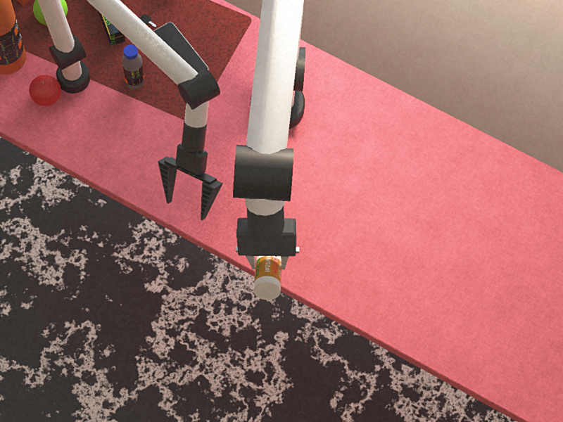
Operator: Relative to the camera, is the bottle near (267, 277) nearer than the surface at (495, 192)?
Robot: yes
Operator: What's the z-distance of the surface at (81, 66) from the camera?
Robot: 2.70 metres
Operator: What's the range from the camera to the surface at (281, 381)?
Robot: 3.24 metres
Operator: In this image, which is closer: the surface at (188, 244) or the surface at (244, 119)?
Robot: the surface at (244, 119)
